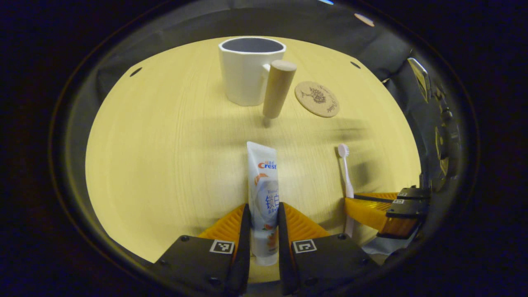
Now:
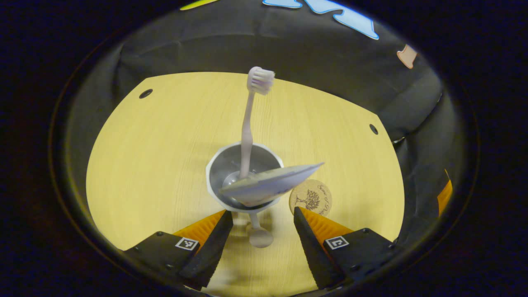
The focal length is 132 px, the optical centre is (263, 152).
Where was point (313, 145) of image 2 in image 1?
[302, 68]
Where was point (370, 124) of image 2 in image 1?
[351, 61]
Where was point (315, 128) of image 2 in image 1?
[300, 59]
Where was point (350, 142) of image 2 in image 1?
[336, 70]
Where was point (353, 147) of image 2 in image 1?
[340, 74]
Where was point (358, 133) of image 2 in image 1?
[342, 67]
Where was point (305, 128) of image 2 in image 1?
[291, 59]
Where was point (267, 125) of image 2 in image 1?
hidden
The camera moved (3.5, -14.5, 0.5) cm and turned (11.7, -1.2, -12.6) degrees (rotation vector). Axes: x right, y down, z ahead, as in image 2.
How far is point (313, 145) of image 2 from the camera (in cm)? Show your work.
In image 1: (302, 68)
Lens distortion: too large to triangulate
Estimated depth: about 30.7 cm
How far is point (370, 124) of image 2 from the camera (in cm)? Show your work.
In image 1: (351, 61)
Lens distortion: too large to triangulate
Estimated depth: about 44.1 cm
